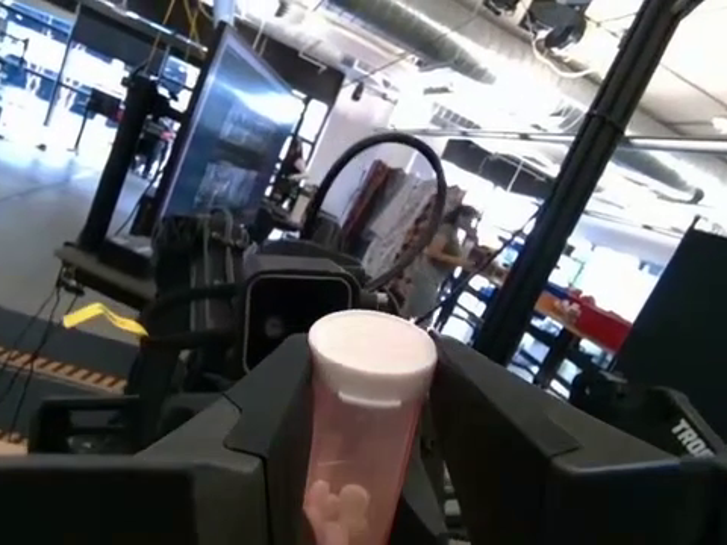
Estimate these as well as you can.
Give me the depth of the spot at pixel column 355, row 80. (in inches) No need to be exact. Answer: 199 in
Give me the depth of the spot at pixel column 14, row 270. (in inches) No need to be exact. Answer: 108 in
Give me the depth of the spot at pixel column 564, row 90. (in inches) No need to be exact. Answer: 162 in
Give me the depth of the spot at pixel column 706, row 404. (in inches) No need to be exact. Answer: 61 in
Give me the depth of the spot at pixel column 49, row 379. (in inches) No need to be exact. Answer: 77 in
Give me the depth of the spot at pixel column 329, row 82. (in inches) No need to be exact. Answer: 200 in
